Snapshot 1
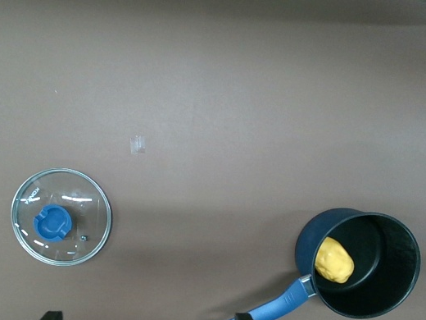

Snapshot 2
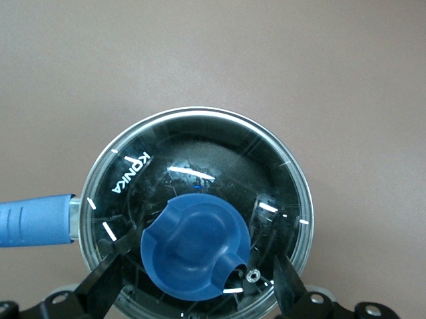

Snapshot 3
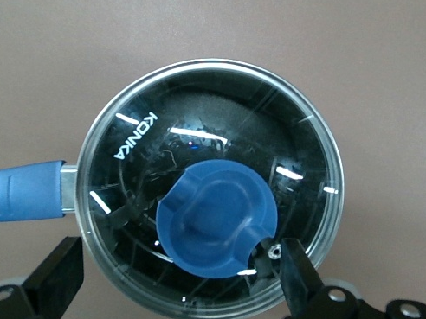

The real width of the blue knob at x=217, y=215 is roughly 0.052 m.
